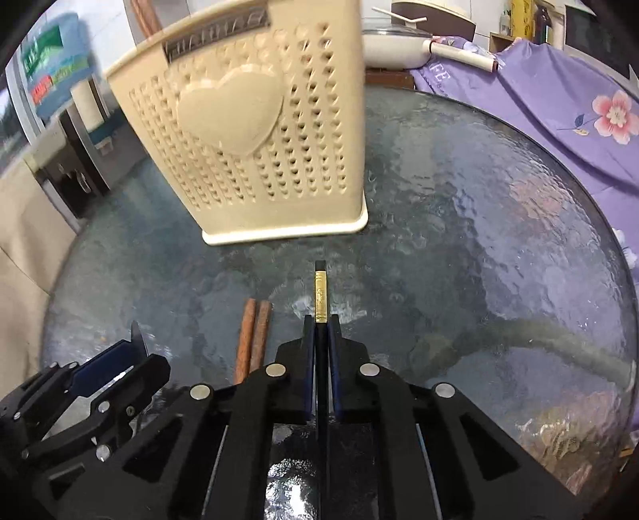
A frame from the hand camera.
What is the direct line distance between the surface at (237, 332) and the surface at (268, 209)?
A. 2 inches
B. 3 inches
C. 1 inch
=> B.
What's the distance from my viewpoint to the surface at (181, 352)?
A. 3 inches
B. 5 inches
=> B.
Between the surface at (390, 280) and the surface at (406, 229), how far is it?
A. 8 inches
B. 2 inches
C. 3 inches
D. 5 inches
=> B.
